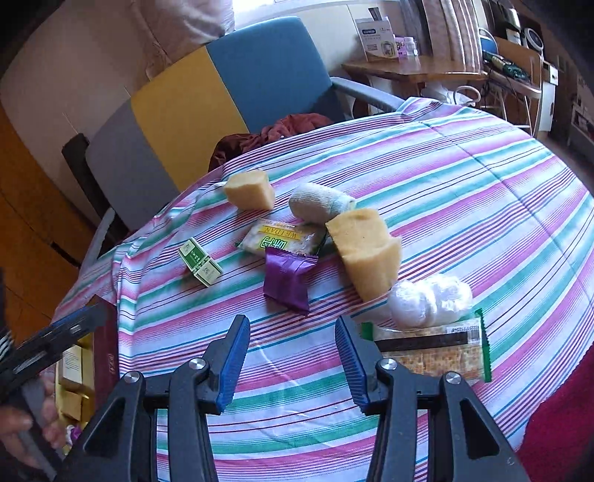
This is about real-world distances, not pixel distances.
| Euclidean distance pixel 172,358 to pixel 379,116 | 55.8cm |
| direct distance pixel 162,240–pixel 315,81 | 76.3cm |
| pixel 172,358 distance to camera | 23.2cm |
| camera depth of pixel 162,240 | 38.2cm |
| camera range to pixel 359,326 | 19.1cm |
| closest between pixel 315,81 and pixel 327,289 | Pixel 327,289 |
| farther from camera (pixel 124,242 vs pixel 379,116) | Pixel 124,242 |
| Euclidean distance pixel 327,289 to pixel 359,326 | 5.1cm |
